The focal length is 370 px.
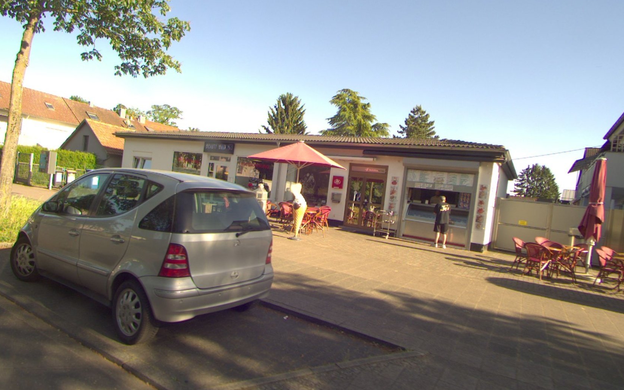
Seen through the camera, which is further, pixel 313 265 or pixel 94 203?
pixel 313 265

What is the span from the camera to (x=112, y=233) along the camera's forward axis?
3.56 meters

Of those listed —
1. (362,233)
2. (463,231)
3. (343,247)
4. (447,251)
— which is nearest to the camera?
(343,247)

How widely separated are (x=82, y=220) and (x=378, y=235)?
37.9ft

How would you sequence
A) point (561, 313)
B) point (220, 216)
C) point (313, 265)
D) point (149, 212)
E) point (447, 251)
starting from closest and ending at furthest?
point (149, 212), point (220, 216), point (561, 313), point (313, 265), point (447, 251)

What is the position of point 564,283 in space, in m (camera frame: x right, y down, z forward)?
(5.90, 1.99, 8.83)

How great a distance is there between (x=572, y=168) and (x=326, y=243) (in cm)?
2330

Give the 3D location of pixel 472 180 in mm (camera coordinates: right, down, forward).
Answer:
(5525, -492, 12949)

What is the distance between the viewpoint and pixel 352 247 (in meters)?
10.5

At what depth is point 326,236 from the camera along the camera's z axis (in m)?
12.3

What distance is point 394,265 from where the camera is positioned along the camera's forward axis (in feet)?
28.2

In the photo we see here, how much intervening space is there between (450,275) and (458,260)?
245cm

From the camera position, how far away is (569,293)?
7.73 m

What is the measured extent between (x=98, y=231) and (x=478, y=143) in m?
13.4

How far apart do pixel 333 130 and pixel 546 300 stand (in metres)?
42.2

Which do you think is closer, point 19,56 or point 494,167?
point 19,56

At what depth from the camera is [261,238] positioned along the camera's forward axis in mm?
4061

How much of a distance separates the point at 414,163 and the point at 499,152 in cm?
271

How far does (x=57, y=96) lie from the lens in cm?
4511

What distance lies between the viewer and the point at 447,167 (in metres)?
13.1

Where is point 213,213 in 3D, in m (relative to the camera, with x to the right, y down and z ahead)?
(-1.01, 0.18, 3.76)

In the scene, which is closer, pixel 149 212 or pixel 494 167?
pixel 149 212

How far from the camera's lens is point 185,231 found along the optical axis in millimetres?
3257
